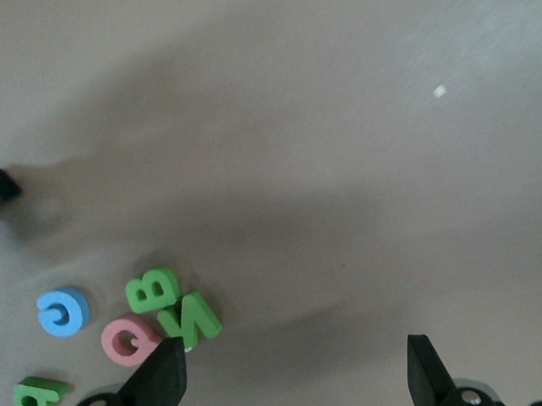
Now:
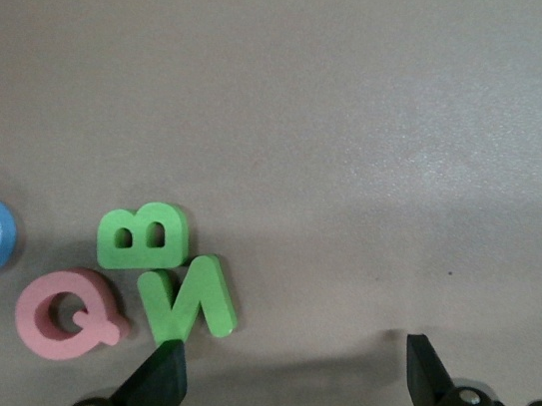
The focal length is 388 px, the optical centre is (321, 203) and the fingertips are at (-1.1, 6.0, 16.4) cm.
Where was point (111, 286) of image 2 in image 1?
[146, 321]
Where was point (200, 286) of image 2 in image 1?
[191, 312]
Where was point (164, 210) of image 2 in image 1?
[156, 274]
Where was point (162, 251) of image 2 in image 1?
[163, 297]
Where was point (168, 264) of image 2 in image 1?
[169, 303]
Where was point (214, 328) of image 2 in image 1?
[206, 333]
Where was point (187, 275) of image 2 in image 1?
[182, 307]
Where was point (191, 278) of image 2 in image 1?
[184, 308]
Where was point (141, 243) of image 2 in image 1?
[151, 295]
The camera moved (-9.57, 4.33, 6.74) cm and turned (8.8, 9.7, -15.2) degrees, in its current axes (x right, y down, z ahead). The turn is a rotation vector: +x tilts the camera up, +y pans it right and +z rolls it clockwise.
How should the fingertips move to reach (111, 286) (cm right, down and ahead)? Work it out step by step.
Same point in image 1: (146, 321)
Lens distortion: small
Corrected for the turn = (146, 321) rotated by (-8.8, -9.7, 15.2) degrees = (8, 337)
Disparity in x = 8 - 111 = -103 px
Pixels from centre = 8 - 321 = -313 px
Depth = (focal length × move right - pixels from centre × move ahead) / disparity = (388 × (-9.57) - (-313) × 6.74) / (-103) = (-3713.16 - (-2109.62)) / (-103) = -1603.54 / (-103) = 15.6 cm
Right of the camera = (x - centre x) × depth / focal length = (111 - 321) × 15.6 / 388 = -8.4 cm
Down from the camera = (y - centre y) × depth / focal length = (286 - 203) × 15.6 / 388 = 3.3 cm
From the fingertips = (right, down, depth) - fingertips = (-8.4, 3.3, 15.6) - (-1.1, 6.0, 16.4) = (-7.3, -2.7, -0.8) cm
Between the fingers? no
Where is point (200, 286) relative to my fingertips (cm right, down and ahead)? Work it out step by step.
Same point in image 1: (191, 312)
Lens distortion: small
Corrected for the turn = (191, 312) rotated by (-8.8, -9.7, 15.2) degrees = (67, 338)
Disparity in x = 67 - 200 = -133 px
Pixels from centre = 67 - 321 = -254 px
Depth = (focal length × move right - pixels from centre × move ahead) / disparity = (388 × (-9.57) - (-254) × 6.74) / (-133) = (-3713.16 - (-1711.96)) / (-133) = -2001.2 / (-133) = 15.0 cm
Right of the camera = (x - centre x) × depth / focal length = (200 - 321) × 15.0 / 388 = -4.7 cm
Down from the camera = (y - centre y) × depth / focal length = (286 - 203) × 15.0 / 388 = 3.2 cm
From the fingertips = (right, down, depth) - fingertips = (-4.7, 3.2, 15.0) - (-1.1, 6.0, 16.4) = (-3.6, -2.8, -1.4) cm
Between the fingers? no
